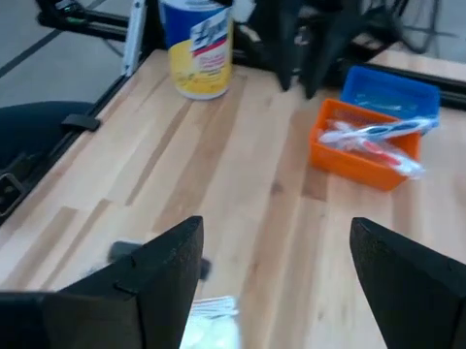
Question: How far ahead, along the approach direction, is the orange tray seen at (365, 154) from the gripper fingers? Give it in millimeters. Leave out the unit.
Answer: 340

Question: Which way should I jog the tool to line it up with the orange tray, left or right?
Answer: right

